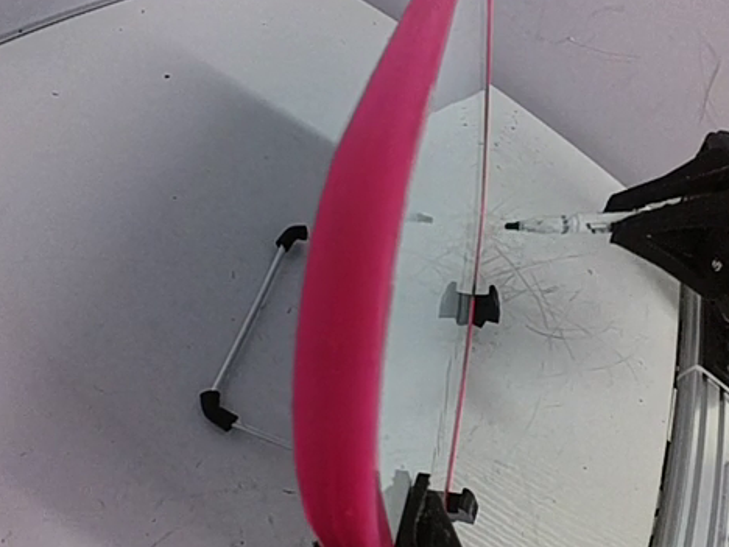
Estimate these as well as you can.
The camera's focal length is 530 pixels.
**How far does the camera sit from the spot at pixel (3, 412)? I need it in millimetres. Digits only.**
240

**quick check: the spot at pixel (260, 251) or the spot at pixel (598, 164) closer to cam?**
spot at pixel (260, 251)

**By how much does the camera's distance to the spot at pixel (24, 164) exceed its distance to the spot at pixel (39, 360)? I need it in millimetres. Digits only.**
66

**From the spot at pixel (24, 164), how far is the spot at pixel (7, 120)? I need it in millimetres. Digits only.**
55

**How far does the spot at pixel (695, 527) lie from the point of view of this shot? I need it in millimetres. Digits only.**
347

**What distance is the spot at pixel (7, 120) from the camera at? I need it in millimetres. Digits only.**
345

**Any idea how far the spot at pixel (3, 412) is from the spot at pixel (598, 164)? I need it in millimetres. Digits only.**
741

